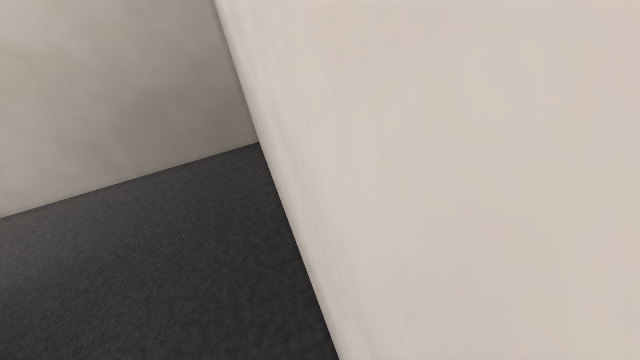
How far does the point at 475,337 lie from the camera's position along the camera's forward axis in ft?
0.291

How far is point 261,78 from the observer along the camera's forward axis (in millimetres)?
468

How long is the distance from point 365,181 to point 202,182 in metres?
2.248

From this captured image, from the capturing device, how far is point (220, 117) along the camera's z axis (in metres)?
2.201

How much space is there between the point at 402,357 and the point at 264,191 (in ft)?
6.205

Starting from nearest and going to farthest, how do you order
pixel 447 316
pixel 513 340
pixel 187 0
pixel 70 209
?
pixel 513 340
pixel 447 316
pixel 187 0
pixel 70 209

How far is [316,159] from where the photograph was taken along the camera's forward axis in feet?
0.795

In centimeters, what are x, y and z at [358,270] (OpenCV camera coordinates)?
(3.4, 7.9, 22.6)

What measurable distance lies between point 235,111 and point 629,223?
2.383m

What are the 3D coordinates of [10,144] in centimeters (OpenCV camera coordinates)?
(-214.5, -24.6, 178.9)

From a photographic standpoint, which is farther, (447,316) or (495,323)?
(447,316)

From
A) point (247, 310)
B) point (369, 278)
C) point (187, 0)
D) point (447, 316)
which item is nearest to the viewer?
point (447, 316)

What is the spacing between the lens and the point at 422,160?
0.085 metres

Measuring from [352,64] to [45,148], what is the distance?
8.816ft

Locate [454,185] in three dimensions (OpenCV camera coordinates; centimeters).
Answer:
(3.9, 0.2, 7.4)

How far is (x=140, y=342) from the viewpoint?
1328mm

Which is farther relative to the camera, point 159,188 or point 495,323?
point 159,188

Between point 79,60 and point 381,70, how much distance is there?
230.3cm

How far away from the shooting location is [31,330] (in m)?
1.424

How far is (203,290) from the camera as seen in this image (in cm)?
149.2

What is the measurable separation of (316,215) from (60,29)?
2.126 metres

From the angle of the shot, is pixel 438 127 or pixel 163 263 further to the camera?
pixel 163 263

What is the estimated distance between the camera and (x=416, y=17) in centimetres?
6.7
